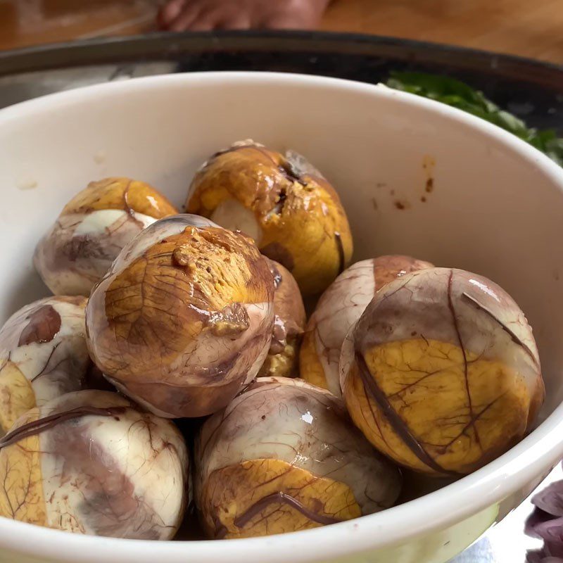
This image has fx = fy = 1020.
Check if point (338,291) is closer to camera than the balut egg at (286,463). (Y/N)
N
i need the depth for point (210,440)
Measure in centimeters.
~24.4cm
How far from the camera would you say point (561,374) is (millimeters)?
~252mm
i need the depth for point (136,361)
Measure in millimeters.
~227mm
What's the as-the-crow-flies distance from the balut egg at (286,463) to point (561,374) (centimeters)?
~7.4cm
